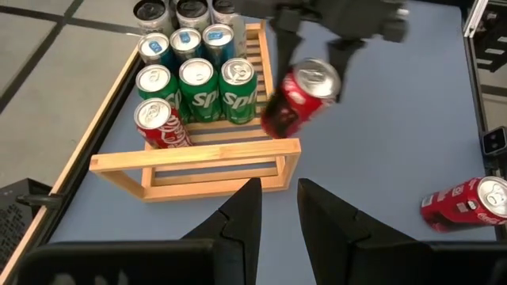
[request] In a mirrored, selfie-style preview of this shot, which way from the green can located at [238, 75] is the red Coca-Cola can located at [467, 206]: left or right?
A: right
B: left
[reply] B
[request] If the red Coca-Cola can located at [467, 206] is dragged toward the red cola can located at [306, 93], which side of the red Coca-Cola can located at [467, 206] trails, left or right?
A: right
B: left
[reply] A
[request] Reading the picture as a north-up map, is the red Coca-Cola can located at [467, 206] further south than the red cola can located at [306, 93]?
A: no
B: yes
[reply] B
